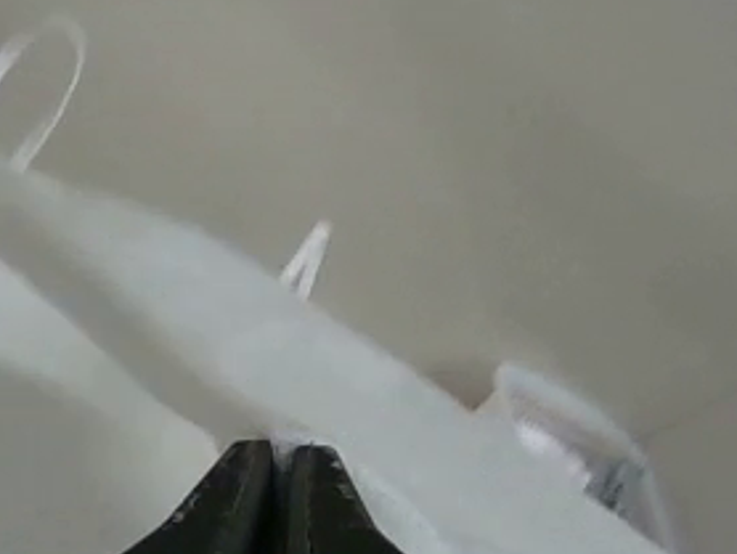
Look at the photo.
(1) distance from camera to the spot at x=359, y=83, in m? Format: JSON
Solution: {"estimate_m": 0.584}
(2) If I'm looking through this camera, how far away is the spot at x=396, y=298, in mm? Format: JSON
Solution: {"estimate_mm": 756}
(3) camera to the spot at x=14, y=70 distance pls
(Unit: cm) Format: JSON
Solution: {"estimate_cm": 54.4}
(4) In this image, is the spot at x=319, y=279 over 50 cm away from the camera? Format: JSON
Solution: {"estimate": true}
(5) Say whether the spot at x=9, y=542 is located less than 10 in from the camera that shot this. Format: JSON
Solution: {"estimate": false}
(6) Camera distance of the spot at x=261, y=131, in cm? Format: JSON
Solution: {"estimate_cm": 60.2}
